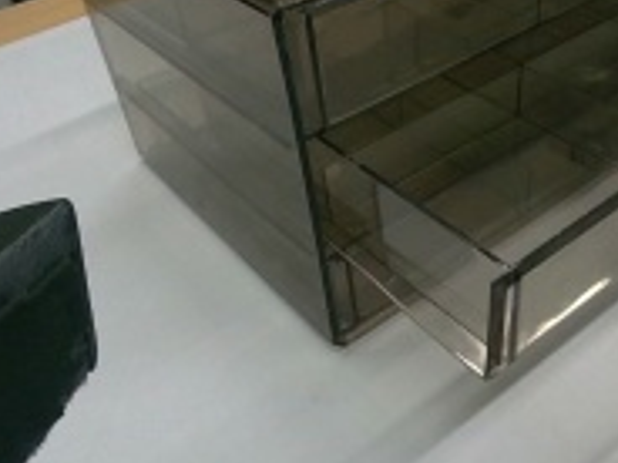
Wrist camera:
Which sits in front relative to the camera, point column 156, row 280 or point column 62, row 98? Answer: Point column 156, row 280
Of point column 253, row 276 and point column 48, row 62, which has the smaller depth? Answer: Point column 253, row 276
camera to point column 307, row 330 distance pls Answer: 217 mm
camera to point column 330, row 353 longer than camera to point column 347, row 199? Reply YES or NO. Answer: YES
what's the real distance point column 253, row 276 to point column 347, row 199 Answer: 68 mm
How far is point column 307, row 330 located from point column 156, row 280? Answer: 57 mm
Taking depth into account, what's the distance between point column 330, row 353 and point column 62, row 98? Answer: 203 mm
